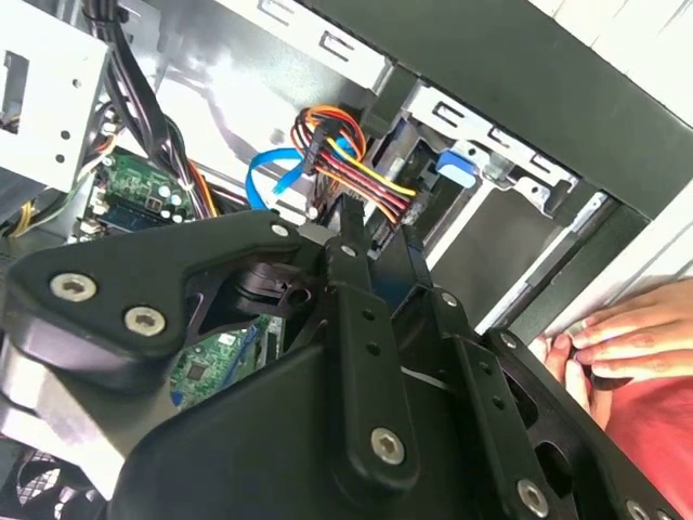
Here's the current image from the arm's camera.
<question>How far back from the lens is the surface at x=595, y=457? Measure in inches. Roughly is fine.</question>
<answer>3 in.</answer>
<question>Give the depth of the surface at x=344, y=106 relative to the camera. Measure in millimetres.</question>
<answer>315 mm or so.</answer>
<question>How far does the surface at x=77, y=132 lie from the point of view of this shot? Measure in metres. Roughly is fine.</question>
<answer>It's 0.16 m away.</answer>
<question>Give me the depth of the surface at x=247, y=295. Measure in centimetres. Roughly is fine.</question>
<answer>Estimated at 11 cm.</answer>
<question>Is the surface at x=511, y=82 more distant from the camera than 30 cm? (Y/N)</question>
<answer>N</answer>
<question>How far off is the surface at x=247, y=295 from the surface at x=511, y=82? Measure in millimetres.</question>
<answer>It comes to 116 mm.</answer>
